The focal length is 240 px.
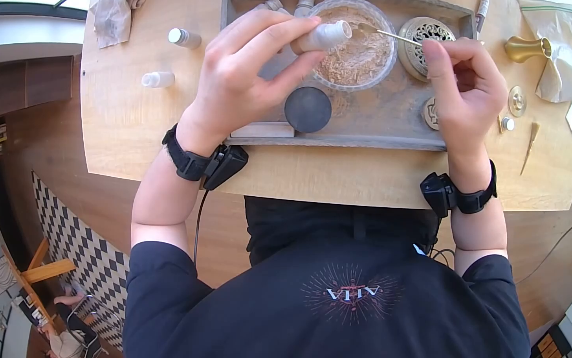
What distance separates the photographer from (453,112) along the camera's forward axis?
156 millimetres

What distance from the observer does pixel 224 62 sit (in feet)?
0.527

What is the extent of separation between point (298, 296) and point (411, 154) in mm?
231

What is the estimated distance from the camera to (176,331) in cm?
18.6

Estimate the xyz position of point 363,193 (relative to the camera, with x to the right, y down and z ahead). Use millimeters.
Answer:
(106, 21, 318)

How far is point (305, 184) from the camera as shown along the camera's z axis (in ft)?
1.064

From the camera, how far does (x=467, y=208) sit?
0.777ft

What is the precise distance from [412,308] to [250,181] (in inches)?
10.40

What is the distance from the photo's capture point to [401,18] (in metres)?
0.224

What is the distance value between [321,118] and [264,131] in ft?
0.225

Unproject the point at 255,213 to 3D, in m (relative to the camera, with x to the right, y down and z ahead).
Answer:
(-0.065, 0.074, 0.509)

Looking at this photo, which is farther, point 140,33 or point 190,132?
point 140,33

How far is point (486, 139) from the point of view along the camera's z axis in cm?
26.1

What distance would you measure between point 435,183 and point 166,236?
363 millimetres

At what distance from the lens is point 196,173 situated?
258mm

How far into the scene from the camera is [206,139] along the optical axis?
0.760 feet

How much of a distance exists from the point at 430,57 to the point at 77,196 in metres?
2.194

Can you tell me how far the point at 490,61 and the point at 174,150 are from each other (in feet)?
1.027

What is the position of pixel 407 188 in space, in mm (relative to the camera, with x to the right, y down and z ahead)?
(167, 14, 306)
